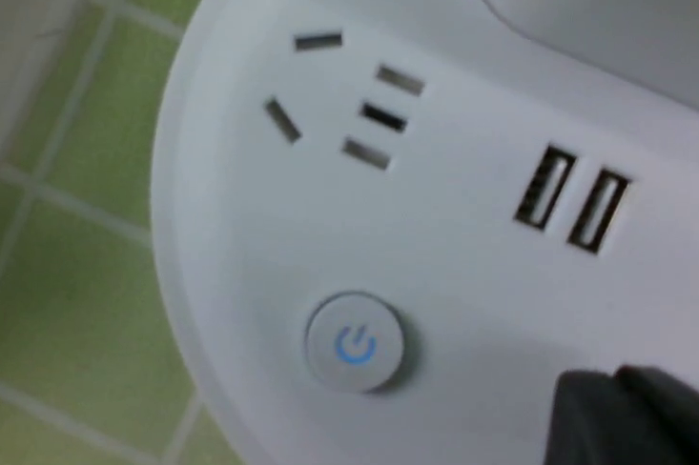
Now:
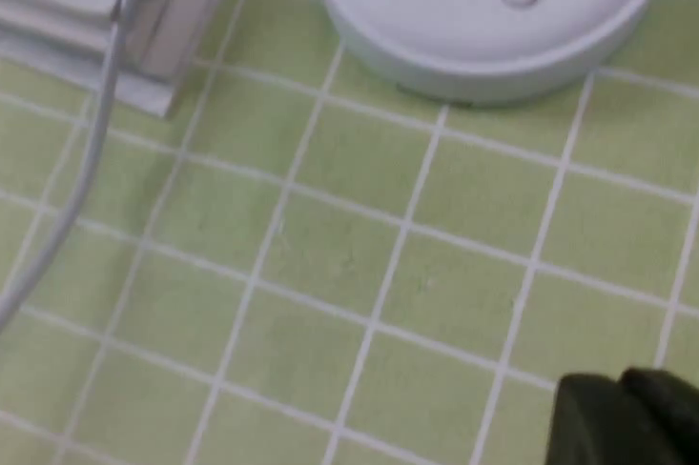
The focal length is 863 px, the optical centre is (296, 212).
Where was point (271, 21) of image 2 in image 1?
[73, 285]
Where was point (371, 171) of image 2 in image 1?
out of view
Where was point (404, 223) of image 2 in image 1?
out of view
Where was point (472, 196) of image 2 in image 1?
out of view
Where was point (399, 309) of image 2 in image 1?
out of view
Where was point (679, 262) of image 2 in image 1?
out of view
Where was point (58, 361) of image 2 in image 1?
out of view
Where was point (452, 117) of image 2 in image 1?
out of view
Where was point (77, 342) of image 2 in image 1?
out of view
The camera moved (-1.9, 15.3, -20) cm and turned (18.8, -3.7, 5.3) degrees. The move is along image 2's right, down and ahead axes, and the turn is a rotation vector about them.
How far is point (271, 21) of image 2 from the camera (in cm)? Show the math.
In image 1: (73, 285)
Lens distortion: small
Without the rotation = (73, 285) rotated by (-18.8, 3.7, -5.3) degrees = (137, 606)
Disparity in y = 606 - 21 = 585 px
Pixels from centre = 606 - 212 = 394 px
Depth = (focal length × move down - pixels from centre × move ahead) / disparity = (863 × 15.3 - 394 × (-20)) / 585 = (13203.9 - (-7880)) / 585 = 21083.9 / 585 = 36.0 cm
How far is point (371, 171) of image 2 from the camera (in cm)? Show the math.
In image 1: out of view, so can't triangulate
Estimated depth ≈ 33.6 cm
